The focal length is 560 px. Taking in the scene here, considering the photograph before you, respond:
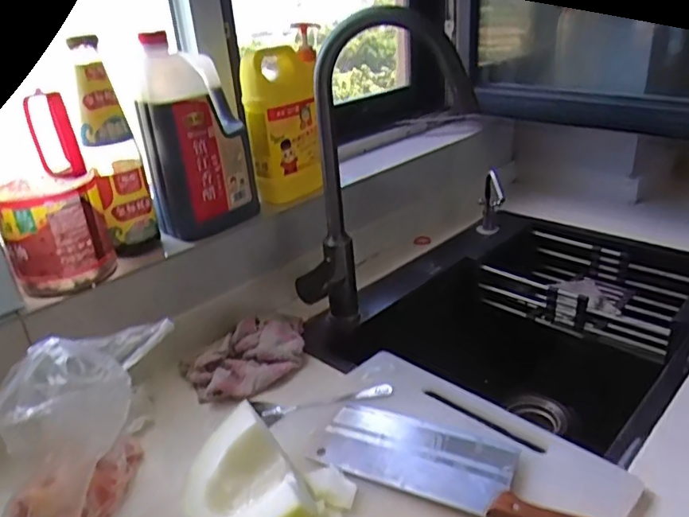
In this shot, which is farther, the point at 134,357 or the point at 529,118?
the point at 529,118

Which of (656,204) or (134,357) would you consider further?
(656,204)

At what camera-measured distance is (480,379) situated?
1.01 metres

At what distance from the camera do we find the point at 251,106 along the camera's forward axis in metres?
0.83

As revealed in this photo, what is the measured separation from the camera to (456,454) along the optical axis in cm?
55.0

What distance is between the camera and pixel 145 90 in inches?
27.74

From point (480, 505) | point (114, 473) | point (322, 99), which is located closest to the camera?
point (480, 505)

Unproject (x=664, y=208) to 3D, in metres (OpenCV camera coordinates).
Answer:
(0.679, -0.105, 1.190)

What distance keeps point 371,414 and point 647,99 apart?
2.355 feet

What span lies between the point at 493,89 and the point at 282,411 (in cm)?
83.5

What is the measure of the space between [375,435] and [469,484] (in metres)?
0.11

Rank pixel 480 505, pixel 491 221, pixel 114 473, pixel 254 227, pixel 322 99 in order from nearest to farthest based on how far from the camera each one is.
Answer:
pixel 480 505, pixel 114 473, pixel 322 99, pixel 254 227, pixel 491 221

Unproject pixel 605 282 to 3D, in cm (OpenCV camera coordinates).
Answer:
(47.1, 4.4, 101.1)

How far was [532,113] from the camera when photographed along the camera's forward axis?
1135 mm

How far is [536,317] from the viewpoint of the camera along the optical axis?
37.19 inches

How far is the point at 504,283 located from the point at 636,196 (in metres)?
0.42

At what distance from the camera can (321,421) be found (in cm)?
61.6

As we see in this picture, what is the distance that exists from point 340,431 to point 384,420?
4.9cm

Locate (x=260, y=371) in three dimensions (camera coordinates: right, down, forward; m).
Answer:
(-0.106, 0.142, 0.706)

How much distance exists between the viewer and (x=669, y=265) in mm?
941

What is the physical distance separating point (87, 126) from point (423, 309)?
640 mm

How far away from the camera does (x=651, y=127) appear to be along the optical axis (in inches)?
39.36

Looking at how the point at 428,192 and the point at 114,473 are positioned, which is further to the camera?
the point at 428,192
